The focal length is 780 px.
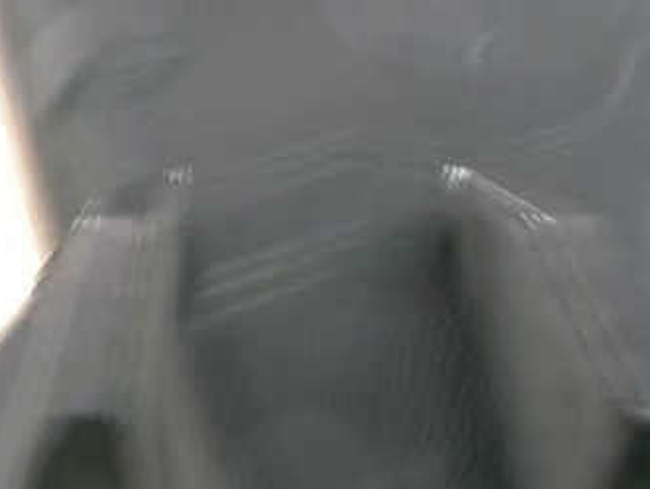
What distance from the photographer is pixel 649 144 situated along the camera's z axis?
126 mm

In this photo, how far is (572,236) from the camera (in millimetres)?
83

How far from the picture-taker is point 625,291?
7.5 cm

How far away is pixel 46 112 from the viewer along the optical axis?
13.0 cm

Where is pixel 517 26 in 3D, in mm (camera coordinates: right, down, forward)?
(36, -40, 143)

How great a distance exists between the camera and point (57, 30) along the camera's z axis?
5.72 inches

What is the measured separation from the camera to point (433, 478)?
0.290ft

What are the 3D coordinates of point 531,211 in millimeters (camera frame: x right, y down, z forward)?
(24, -4, 93)

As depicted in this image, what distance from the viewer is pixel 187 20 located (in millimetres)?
144

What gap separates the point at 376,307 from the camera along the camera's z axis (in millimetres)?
101

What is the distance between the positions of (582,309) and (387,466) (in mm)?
30

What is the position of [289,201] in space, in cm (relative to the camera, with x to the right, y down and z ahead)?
(-0.5, -0.6, 10.9)

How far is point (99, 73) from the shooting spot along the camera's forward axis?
0.435ft
